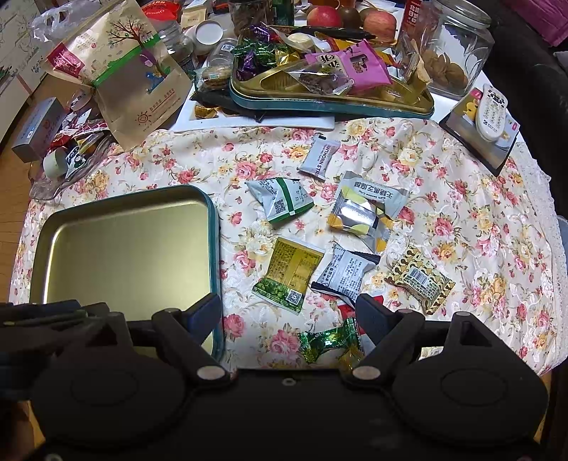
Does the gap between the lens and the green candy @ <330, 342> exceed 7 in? yep
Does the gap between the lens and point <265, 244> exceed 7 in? yep
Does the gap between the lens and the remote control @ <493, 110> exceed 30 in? nope
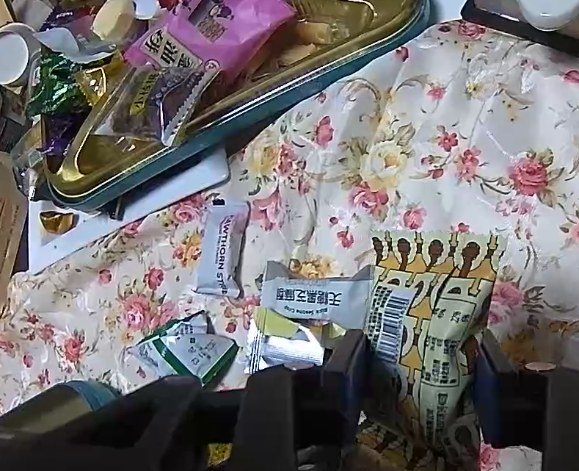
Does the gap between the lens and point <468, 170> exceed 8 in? yep
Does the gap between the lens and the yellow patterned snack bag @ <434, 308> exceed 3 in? yep
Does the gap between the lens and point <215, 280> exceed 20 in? nope
